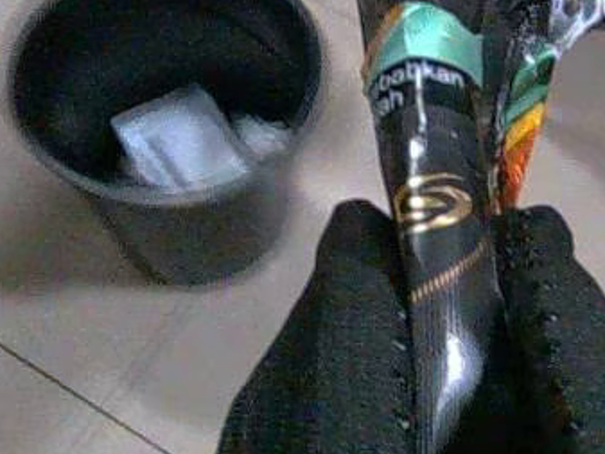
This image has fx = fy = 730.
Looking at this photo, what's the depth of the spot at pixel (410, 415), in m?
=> roughly 0.062 m
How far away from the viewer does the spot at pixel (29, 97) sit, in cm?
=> roughly 60.3 cm
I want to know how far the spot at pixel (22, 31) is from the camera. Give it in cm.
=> roughly 59.5 cm
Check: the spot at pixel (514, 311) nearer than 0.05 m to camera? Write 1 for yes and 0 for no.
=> 0
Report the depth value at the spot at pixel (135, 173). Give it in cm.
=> roughly 77.3 cm
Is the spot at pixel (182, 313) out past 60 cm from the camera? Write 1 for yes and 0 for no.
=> 1
